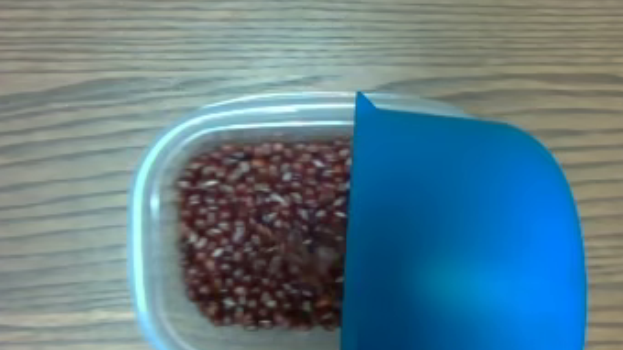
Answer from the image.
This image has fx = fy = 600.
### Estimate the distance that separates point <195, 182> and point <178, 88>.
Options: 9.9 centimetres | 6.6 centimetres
6.6 centimetres

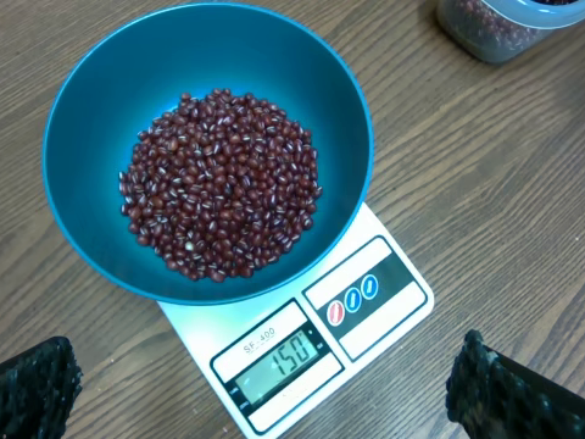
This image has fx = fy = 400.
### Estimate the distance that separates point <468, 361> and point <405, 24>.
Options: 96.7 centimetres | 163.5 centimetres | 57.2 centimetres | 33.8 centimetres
33.8 centimetres

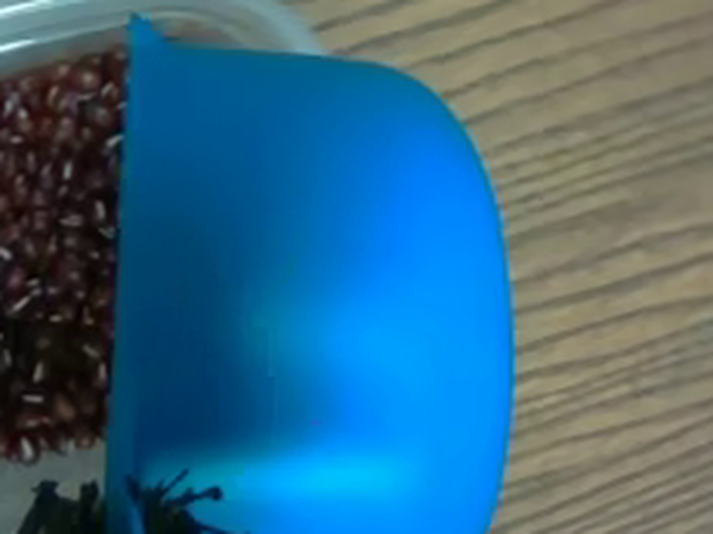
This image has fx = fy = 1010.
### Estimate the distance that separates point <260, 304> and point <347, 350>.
1.0 centimetres.

